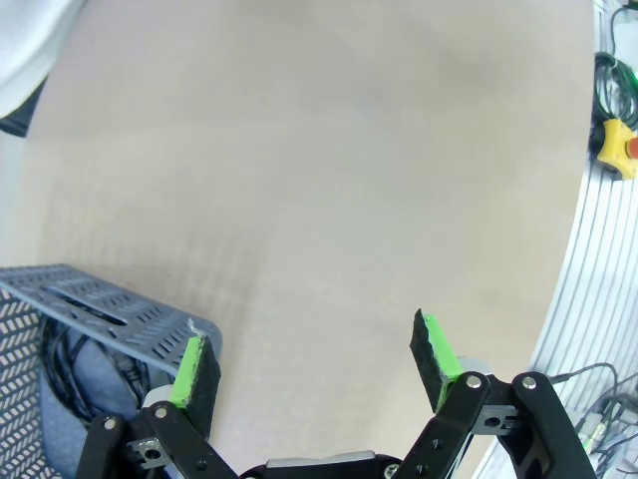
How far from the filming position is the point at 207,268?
310 millimetres

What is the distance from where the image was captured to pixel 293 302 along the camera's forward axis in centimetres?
31.5

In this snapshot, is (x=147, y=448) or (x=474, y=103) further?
(x=474, y=103)

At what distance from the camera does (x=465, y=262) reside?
319mm

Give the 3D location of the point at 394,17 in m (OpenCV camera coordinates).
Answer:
(0.073, -0.223, 0.302)

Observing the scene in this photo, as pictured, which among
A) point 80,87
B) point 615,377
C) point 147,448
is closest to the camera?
point 147,448

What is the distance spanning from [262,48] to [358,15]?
0.324ft

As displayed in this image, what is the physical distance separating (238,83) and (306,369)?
0.269 meters

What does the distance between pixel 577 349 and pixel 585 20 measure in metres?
0.508

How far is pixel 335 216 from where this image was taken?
1.024 feet

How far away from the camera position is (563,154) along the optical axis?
0.318 metres

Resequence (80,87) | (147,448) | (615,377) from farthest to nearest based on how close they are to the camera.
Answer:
(615,377), (80,87), (147,448)

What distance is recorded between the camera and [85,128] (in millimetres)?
297

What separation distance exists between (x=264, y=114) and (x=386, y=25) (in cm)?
14.9

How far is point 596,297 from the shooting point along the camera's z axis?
48.0cm

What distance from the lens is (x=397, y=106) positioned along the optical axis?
0.308 m

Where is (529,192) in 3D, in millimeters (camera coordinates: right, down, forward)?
(210, -53, 319)

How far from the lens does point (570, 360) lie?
1.589ft

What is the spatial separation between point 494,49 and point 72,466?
0.689 m

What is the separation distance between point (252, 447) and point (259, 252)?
7.82 inches

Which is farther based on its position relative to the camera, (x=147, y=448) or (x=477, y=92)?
(x=477, y=92)

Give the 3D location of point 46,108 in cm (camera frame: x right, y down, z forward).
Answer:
(-29.8, -14.8, 29.2)

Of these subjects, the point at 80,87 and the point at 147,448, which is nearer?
the point at 147,448
